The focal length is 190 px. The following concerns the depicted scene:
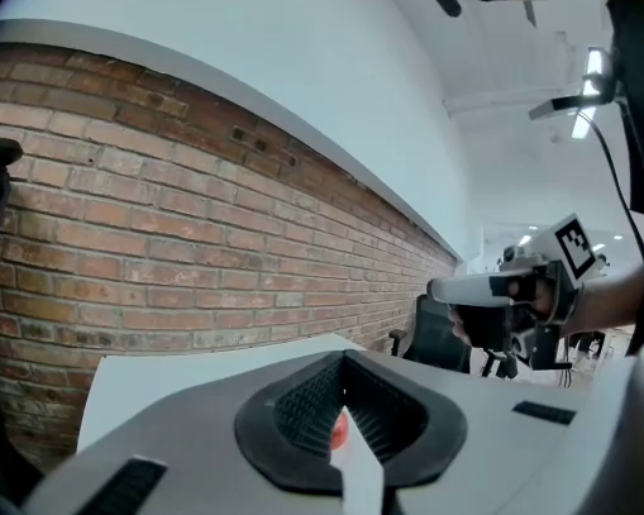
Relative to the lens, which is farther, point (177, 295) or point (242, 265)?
point (242, 265)

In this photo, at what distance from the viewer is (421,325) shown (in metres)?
1.25

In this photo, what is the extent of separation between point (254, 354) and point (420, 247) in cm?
138.8

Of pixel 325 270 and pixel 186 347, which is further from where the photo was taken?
pixel 325 270

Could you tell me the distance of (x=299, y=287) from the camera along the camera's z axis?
671 mm

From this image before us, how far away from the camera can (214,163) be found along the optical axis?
1.476ft

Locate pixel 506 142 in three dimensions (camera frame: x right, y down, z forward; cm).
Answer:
(233.9, -155.5, 160.1)

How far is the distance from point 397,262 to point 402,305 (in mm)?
367

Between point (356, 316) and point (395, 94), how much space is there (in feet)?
3.73

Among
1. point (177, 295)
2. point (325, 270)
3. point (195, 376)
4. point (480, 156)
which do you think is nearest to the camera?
point (195, 376)

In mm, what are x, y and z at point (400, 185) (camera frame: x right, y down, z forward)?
(362, -344, 821)

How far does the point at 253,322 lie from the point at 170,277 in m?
0.27

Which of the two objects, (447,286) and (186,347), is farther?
(186,347)

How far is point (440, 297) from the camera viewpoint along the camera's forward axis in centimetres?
16.6

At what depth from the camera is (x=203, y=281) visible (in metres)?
0.46

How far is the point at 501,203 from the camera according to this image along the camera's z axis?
2178 millimetres

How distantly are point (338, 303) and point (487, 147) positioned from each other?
3000 mm

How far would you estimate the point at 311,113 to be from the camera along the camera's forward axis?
18.12 inches

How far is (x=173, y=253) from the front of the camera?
41.2 cm

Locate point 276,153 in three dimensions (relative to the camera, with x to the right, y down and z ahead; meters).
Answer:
(-0.147, -0.324, 0.559)

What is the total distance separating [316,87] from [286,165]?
25.2 centimetres

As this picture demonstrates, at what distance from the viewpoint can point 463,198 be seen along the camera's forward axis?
6.377ft

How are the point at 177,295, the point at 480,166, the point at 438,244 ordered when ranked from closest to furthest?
1. the point at 177,295
2. the point at 438,244
3. the point at 480,166
